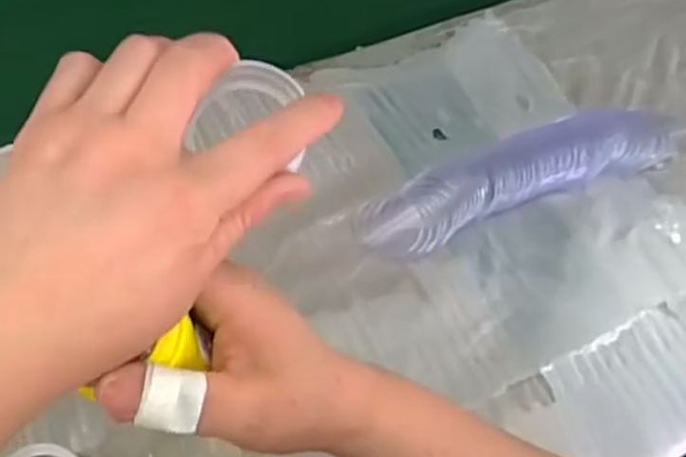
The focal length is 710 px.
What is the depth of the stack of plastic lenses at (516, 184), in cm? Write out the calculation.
Edges: (357, 236), (671, 120)
Actual size ≈ 22.7 cm
Size in pixels = sqrt((671 - 357)^2 + (236 - 120)^2) = 335 px
Distance from the camera = focal length * actual size / size in pixels = 710 * 22.7 / 335 = 48.1 cm
